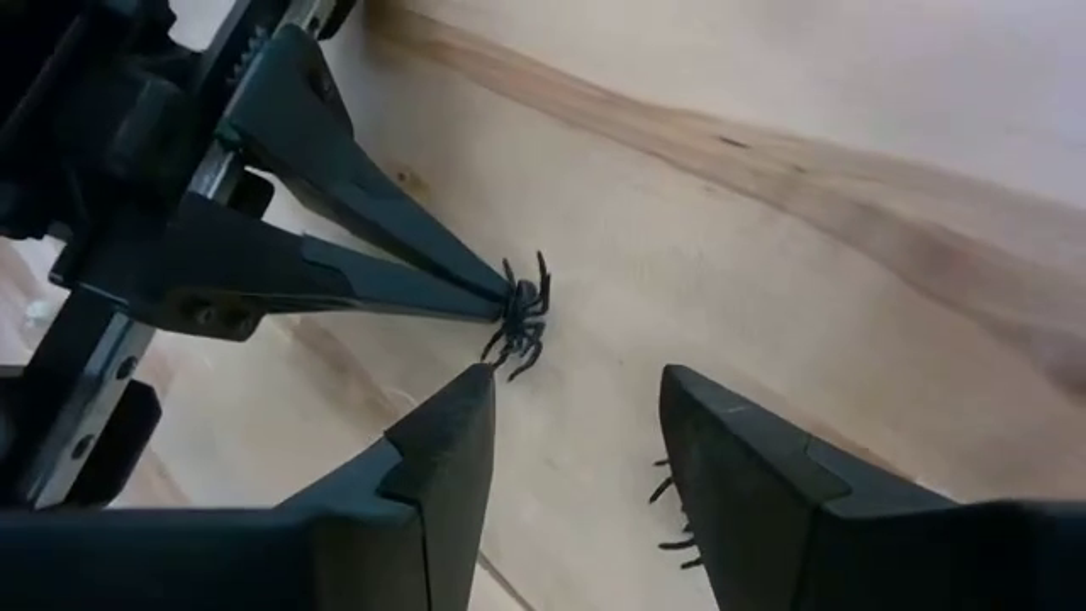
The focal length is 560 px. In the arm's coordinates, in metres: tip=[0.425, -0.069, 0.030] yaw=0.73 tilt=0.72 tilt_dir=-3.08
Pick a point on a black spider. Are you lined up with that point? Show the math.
Black spider: pixel (669, 545)
Going straight down, the gripper lands at: (652, 386)
Offset right in the image ~ 0.004 m
Offset up in the image ~ -0.038 m
Image right, in the arm's axes = (cos(yaw), sin(yaw)) = (cos(0.73), sin(0.73)) = (0.745, 0.667)
Image up, in the arm's axes = (-sin(yaw), cos(yaw)) = (-0.667, 0.745)
Move = offset right * image right + offset up * image up = 0.004 * (0.745, 0.667) + (-0.038) * (-0.667, 0.745) = (0.028, -0.026) m
New position = tip + move = (0.425, -0.069) + (0.028, -0.026) = (0.453, -0.095) m
Length of the move = sqrt(0.028**2 + (-0.026)**2) = 0.038 m
Lined up (within 0.02 m)? 0.038 >= 0.02, so no
